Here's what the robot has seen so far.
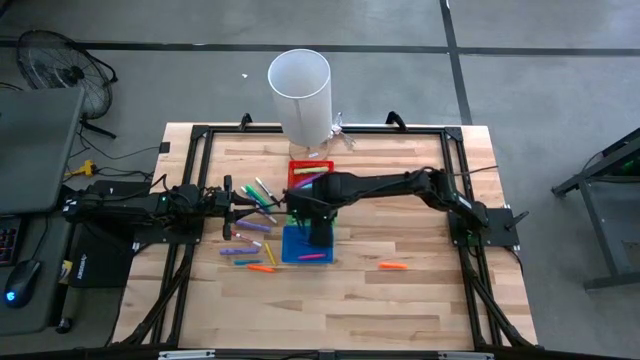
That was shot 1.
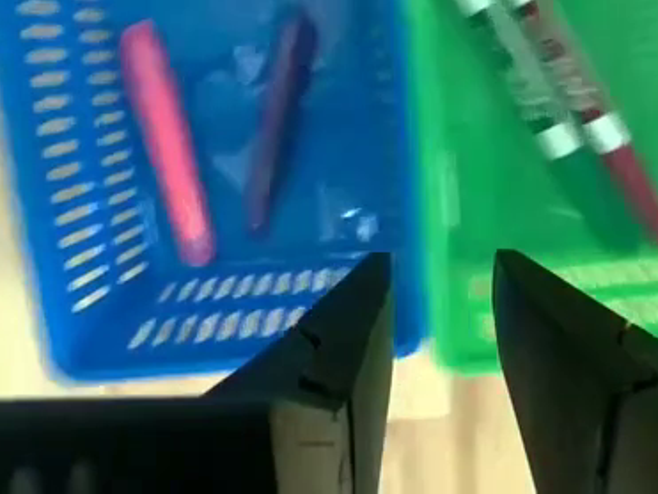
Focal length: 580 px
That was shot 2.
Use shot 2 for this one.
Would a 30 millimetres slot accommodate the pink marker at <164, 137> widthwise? yep
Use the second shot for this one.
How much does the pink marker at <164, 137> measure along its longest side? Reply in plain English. It's about 89 millimetres long.
